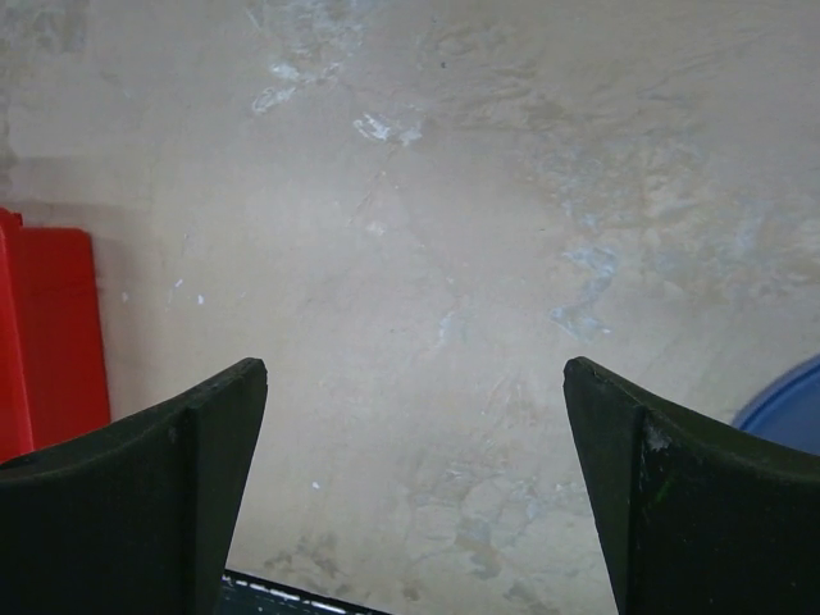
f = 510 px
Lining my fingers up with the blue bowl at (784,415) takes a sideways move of 21.1 cm to the right.
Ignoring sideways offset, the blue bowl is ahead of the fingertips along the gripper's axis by 5.1 cm.
